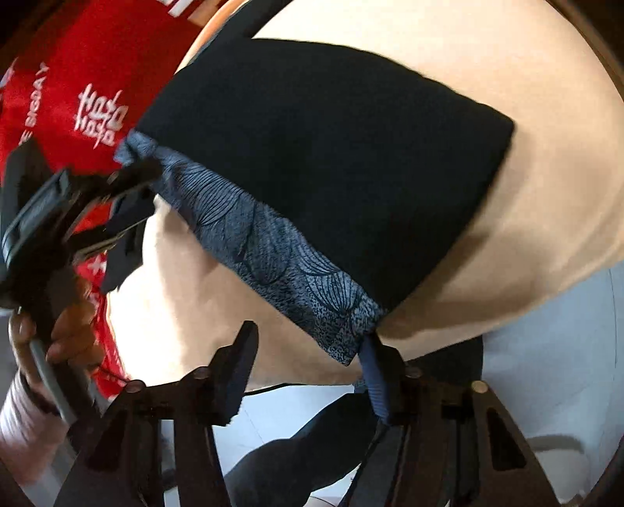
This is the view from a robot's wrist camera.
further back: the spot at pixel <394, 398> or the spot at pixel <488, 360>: The spot at pixel <488, 360>
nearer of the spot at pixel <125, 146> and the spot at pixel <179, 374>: The spot at pixel <125, 146>
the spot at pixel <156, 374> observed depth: 12.2 inches
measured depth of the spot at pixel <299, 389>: 30.6 inches
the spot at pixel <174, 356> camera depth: 9.0 inches
